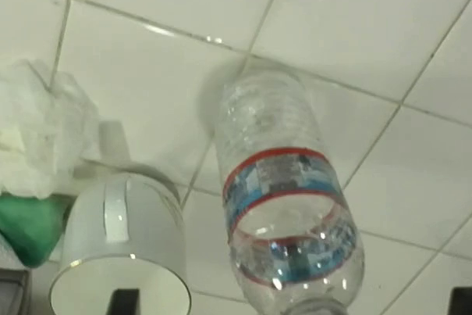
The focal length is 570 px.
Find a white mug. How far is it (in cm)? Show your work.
Position in the image: (125, 244)
Edges: (61, 253), (184, 259)
Apparent size = sqrt((184 - 61)**2 + (259 - 253)**2) = 123 px
Actual size ~ 7.6 cm
Distance from the camera = focal length * actual size / apparent size = 570 * 7.6 / 123 = 35.2 cm
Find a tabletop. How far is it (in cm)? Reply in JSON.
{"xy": [164, 54], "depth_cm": 35.6}
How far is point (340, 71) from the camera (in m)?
0.37
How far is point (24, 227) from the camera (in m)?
0.43
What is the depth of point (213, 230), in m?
0.46
